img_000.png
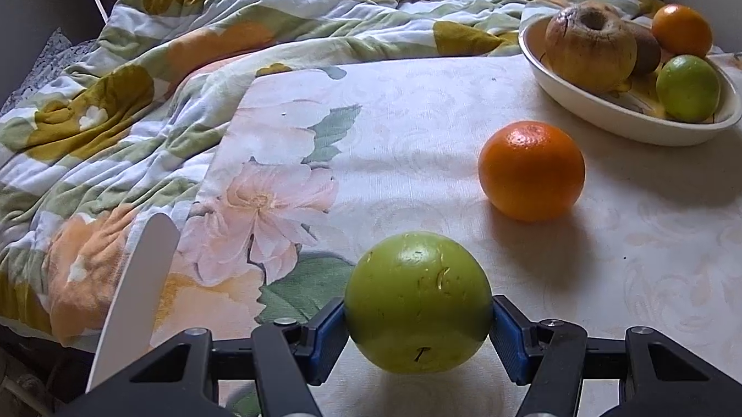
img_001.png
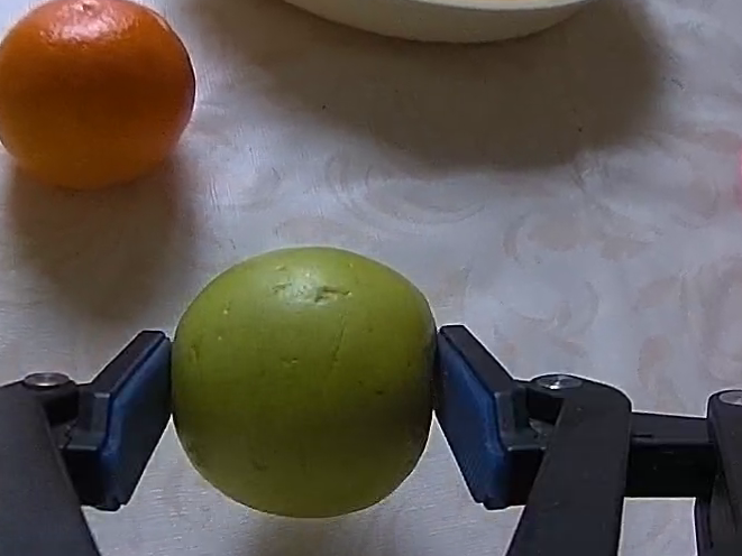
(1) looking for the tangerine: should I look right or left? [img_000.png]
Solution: right
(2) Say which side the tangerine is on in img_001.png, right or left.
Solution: left
